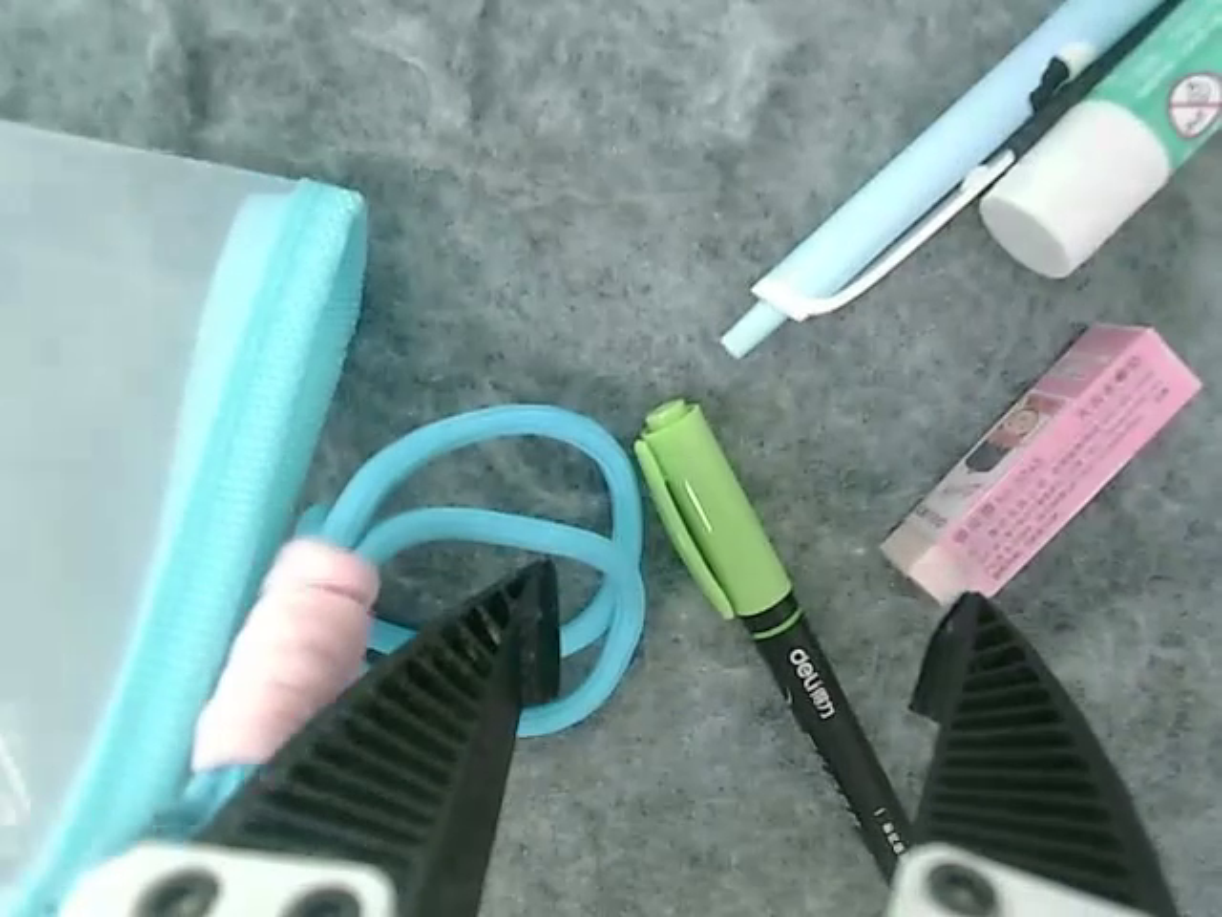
Edge to edge, the pink block eraser seen at (1041,461) spans 2.0 cm.
The longest measurement of the pink block eraser seen at (1041,461) is around 5.7 cm.
The range from the camera to the grey felt table cover seen at (575,113) is 14.6 cm.
